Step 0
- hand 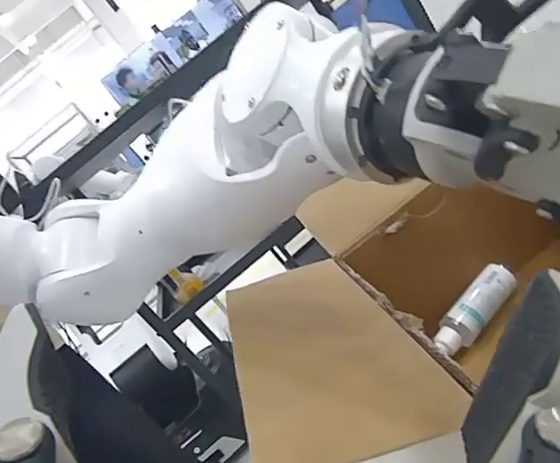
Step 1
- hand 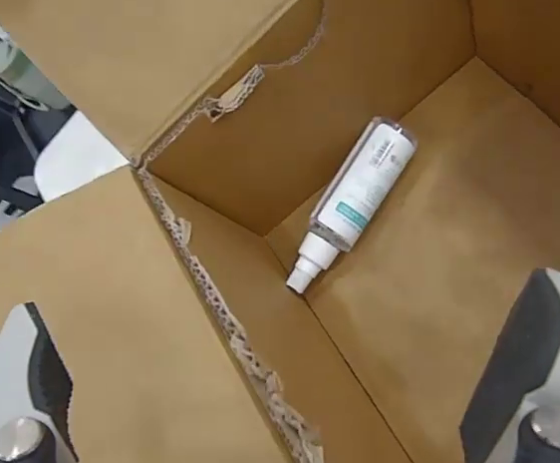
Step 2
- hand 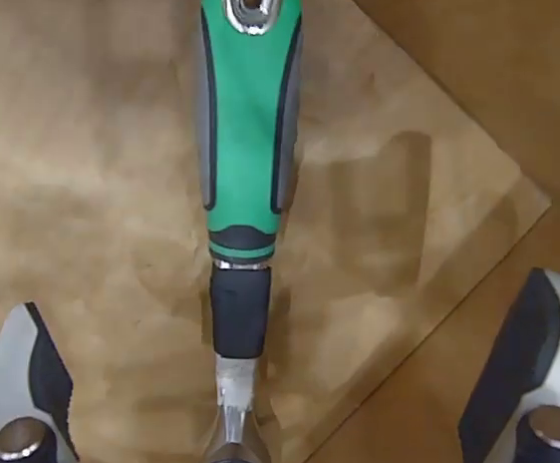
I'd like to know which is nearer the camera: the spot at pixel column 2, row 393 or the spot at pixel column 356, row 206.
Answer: The spot at pixel column 2, row 393.
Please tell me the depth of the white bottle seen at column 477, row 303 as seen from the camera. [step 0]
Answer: Roughly 0.494 m.
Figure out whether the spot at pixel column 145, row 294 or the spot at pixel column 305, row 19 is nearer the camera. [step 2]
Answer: The spot at pixel column 305, row 19.
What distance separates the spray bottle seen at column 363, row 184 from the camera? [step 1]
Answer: Roughly 0.348 m.
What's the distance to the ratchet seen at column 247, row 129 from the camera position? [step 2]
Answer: Roughly 0.141 m.
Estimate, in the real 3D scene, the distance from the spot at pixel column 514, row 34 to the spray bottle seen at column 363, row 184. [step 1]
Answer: Roughly 0.137 m.
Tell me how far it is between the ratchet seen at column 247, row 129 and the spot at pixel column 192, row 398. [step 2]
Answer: Roughly 0.118 m.
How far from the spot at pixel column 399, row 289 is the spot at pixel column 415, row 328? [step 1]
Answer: Roughly 0.030 m.
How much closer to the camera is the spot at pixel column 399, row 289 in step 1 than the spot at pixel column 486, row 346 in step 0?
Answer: 0.128 m.
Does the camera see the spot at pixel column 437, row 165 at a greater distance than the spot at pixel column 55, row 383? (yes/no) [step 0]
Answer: Yes.
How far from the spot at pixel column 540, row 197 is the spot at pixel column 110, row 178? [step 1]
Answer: Roughly 0.279 m.
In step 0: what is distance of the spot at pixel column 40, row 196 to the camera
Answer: Roughly 0.846 m.
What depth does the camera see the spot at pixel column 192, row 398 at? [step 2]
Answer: Roughly 0.199 m.
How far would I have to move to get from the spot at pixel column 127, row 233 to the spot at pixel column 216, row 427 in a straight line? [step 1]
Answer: Roughly 0.115 m.
